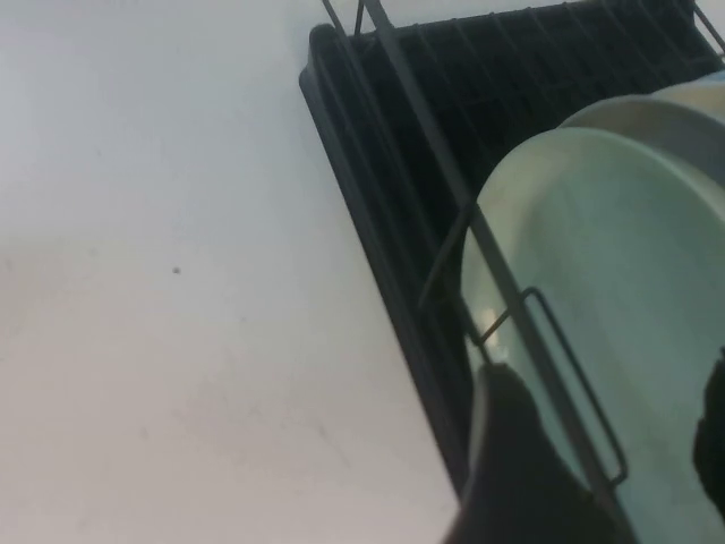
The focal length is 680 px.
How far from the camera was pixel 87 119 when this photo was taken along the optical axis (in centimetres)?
43.4

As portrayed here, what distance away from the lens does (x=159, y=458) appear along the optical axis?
0.337 metres

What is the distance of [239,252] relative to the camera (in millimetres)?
402

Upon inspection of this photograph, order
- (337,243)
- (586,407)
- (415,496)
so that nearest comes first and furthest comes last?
(586,407) < (415,496) < (337,243)

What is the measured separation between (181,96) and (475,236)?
26.1 cm

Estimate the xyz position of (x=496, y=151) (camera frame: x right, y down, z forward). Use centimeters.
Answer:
(8.9, -8.0, 42.6)

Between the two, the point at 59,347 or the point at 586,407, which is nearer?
the point at 586,407

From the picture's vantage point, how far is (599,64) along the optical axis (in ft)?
1.577

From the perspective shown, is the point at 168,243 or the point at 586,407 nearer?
the point at 586,407

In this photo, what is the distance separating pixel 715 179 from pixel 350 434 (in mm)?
214

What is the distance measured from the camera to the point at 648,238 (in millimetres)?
243

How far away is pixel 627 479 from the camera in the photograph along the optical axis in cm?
27.1

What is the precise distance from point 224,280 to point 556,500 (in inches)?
13.27

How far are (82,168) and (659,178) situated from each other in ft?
1.069

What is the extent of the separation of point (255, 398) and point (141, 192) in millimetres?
148

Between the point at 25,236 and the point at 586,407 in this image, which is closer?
the point at 586,407

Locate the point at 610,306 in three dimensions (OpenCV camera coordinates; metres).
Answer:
(0.100, 0.010, 0.268)

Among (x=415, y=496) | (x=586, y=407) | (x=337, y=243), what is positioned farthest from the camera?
(x=337, y=243)

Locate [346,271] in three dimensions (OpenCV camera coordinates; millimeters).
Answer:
(-4, -5, 406)

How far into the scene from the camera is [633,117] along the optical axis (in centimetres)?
24.7

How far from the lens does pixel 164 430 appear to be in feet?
1.128

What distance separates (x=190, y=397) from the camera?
354 millimetres

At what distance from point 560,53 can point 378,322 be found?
24.0cm
